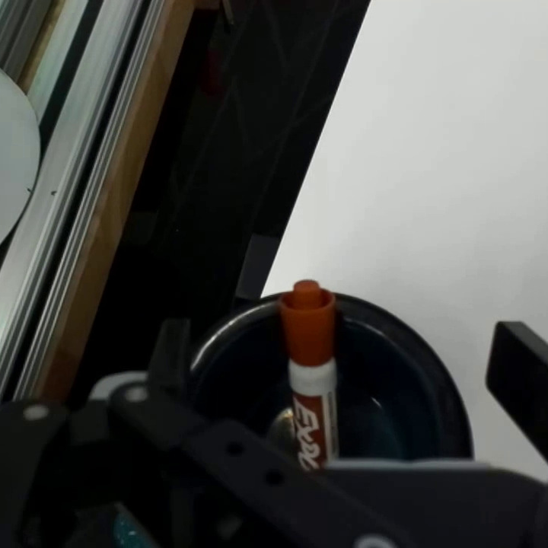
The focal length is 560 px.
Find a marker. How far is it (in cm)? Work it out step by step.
Position in the image: (306, 305)
Endpoints: (288, 375), (335, 374)
Apparent span = √((335 − 288)² + (375 − 374)²) = 47 px
Real span ≈ 1.6 cm
Distance from the camera = focal length × real span ÷ apparent span = 560 × 1.6 ÷ 47 = 19.1 cm
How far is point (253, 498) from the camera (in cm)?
8.0
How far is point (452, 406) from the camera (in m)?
0.185
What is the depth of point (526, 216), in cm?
29.6
